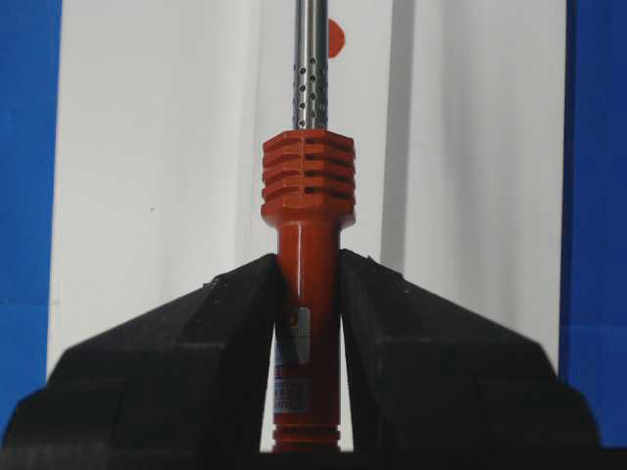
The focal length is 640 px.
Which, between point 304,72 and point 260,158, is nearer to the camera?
point 304,72

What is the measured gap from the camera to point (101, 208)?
0.897ft

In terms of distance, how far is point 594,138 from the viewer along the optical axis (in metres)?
0.296

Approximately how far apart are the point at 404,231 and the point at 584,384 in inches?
4.34

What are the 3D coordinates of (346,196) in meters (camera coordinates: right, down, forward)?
(0.009, -0.012, 0.157)

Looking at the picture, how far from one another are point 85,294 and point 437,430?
9.02 inches

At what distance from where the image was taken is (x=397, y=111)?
0.932ft

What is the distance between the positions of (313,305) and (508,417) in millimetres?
82

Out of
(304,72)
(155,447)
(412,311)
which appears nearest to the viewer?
(155,447)

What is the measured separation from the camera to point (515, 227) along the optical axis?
0.942 ft

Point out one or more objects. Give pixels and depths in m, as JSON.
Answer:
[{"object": "soldering iron", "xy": [307, 196], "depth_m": 0.153}]

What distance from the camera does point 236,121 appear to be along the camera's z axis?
0.279 m

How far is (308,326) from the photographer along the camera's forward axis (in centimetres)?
15.0

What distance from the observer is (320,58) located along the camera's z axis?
0.529 feet

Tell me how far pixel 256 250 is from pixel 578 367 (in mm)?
158

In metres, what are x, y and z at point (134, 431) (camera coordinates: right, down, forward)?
(-0.019, 0.020, 0.068)

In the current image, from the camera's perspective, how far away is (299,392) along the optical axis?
5.75 inches

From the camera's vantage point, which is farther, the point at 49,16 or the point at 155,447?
the point at 49,16
